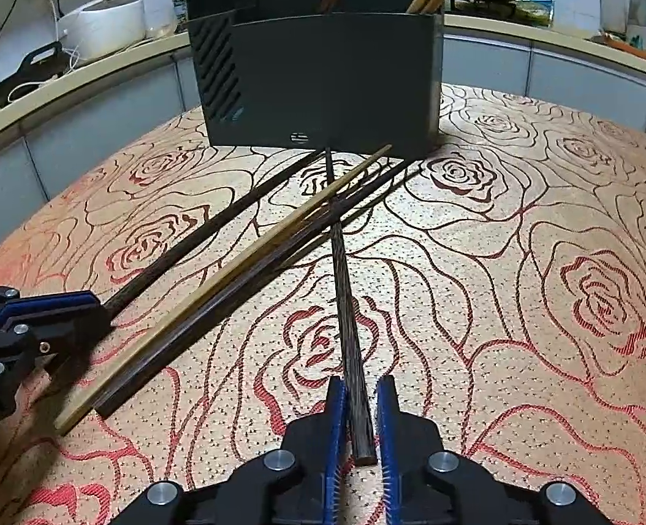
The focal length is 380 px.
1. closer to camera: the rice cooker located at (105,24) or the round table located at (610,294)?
The round table
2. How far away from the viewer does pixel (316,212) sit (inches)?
Approx. 8.5 inches
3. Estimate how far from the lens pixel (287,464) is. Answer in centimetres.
Approx. 7.4 centimetres
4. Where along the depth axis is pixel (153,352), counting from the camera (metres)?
Approx. 0.144 metres
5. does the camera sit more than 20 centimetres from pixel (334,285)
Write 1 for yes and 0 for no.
0
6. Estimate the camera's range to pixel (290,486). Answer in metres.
Approx. 0.071 metres
